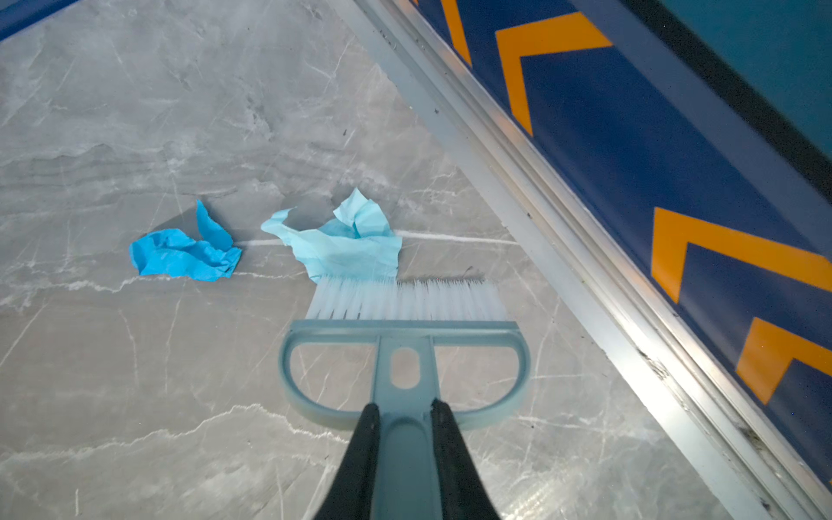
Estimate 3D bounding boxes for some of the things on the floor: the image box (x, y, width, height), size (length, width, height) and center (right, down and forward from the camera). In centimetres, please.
1. blue crumpled paper: [129, 201, 113, 80], [6.3, 4.5, 2.0], [-13.7, -0.3, 16.8] cm

